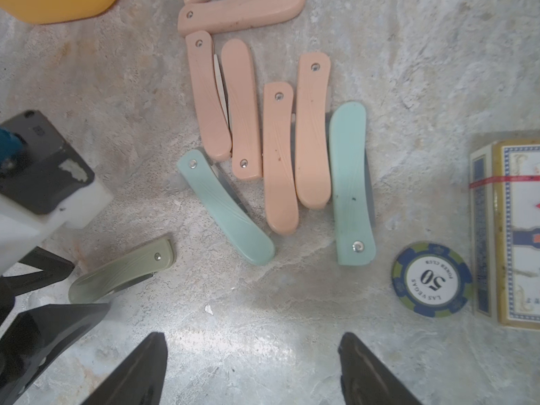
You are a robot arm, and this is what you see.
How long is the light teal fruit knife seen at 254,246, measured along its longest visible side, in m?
About 0.098 m, I think.

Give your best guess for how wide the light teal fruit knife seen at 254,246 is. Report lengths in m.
Somewhere near 0.022 m.

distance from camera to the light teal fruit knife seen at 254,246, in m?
The depth is 0.159 m.

